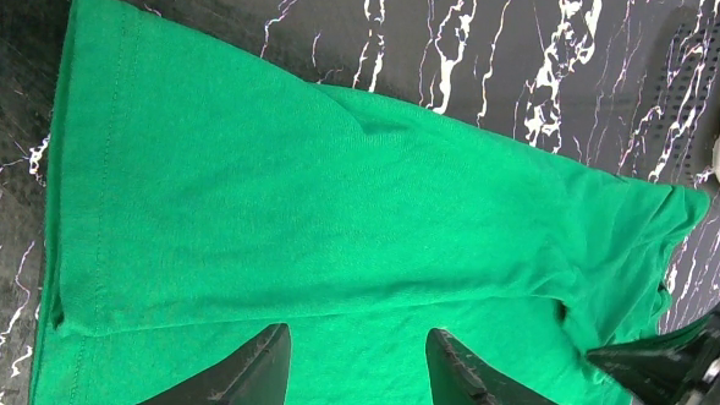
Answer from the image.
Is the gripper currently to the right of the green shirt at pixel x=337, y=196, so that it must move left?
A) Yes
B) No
A
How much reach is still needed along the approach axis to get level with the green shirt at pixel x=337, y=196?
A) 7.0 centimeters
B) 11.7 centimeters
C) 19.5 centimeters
B
